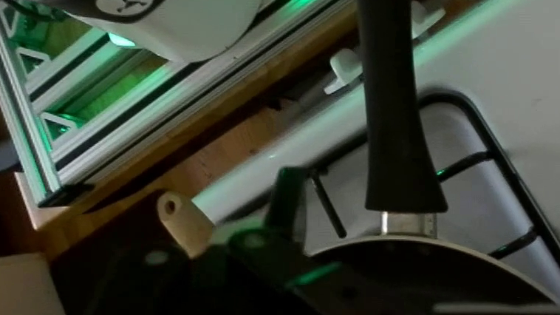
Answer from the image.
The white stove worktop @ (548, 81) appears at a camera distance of 33.2 centimeters.
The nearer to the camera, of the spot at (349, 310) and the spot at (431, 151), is the spot at (349, 310).
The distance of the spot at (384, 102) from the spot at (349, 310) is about 22.1 centimeters.
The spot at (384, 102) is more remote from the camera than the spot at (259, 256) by 18.4 centimeters.
